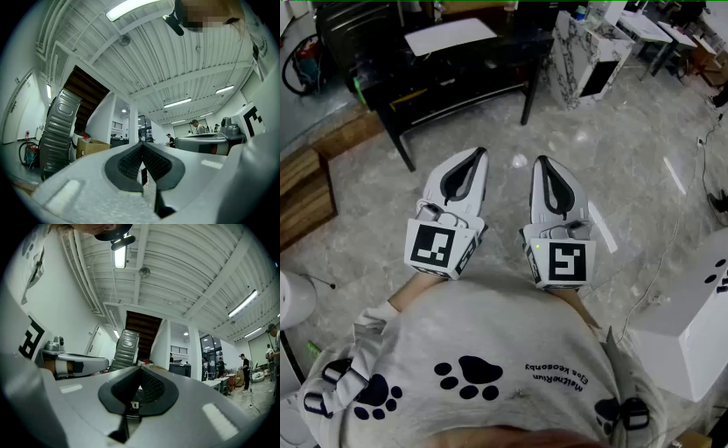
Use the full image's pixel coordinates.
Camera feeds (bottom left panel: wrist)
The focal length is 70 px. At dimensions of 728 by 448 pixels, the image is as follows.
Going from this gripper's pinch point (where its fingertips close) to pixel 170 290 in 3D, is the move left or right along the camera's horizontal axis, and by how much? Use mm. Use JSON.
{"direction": "right", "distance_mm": 744}

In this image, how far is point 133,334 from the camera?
5.775 feet

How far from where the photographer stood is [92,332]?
241.8 cm

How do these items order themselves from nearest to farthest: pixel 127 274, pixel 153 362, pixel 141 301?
pixel 127 274 → pixel 141 301 → pixel 153 362

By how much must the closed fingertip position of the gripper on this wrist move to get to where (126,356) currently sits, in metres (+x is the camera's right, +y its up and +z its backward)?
(-0.351, -0.458, -1.411)

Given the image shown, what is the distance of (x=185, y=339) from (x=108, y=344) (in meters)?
8.12

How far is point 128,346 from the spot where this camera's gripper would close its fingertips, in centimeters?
155.6

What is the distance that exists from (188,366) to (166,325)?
4.986 ft

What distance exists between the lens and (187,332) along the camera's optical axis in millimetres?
6007

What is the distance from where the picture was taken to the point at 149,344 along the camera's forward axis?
2.88 metres

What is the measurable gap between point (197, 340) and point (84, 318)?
12.179ft

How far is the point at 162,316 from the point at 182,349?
6961 mm

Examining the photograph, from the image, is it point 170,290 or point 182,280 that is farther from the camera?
point 170,290

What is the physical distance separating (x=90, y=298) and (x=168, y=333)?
272.0 cm

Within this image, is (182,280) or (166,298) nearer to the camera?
(182,280)

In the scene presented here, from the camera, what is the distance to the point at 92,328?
2.40 meters

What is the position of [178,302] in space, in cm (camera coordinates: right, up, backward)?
(107.4, 91.8, -163.7)

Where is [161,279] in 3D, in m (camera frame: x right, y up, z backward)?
(0.454, 1.254, -1.208)

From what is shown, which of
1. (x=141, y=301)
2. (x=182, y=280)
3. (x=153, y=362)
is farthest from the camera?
(x=153, y=362)

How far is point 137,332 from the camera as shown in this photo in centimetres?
178.8

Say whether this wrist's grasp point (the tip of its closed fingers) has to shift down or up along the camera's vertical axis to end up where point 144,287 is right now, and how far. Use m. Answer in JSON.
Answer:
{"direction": "up", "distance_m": 1.251}

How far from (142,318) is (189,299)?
61.64 inches

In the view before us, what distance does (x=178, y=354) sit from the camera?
6.81 metres

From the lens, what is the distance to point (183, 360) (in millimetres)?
6484

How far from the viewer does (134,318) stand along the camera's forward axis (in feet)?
7.81

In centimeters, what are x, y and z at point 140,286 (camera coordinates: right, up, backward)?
(-2.5, 122.7, -146.3)

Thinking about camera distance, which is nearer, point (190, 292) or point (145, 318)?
point (190, 292)
